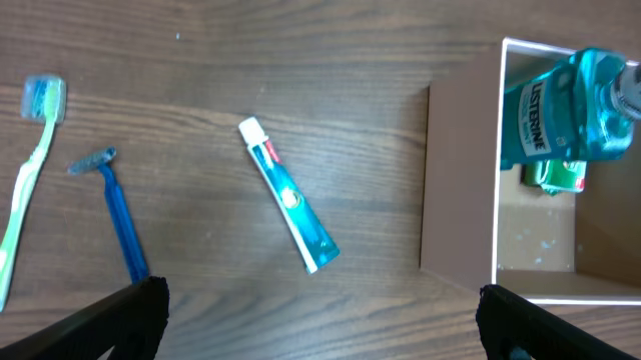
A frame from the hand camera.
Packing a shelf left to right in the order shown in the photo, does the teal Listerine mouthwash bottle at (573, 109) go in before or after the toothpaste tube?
After
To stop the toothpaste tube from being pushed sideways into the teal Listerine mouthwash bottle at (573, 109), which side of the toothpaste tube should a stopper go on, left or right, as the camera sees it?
Right
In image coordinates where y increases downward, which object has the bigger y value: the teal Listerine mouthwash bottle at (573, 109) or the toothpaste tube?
The toothpaste tube
